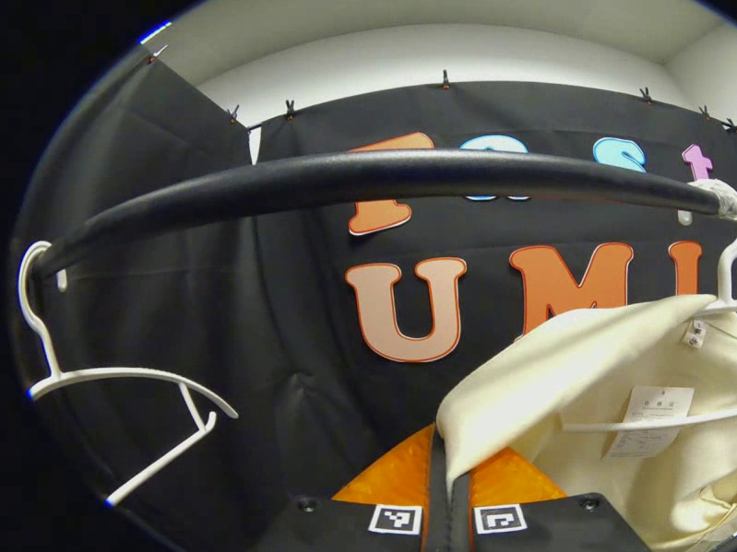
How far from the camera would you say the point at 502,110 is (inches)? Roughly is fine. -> approx. 28 inches
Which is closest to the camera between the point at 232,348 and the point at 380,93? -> the point at 232,348
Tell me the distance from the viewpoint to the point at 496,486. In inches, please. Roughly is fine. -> approx. 3 inches
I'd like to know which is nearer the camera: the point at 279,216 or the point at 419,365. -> the point at 419,365
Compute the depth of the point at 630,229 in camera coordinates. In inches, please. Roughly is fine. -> approx. 21 inches
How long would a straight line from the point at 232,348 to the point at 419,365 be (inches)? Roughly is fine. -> approx. 20 inches
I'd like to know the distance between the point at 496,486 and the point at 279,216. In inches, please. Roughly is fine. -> approx. 36 inches
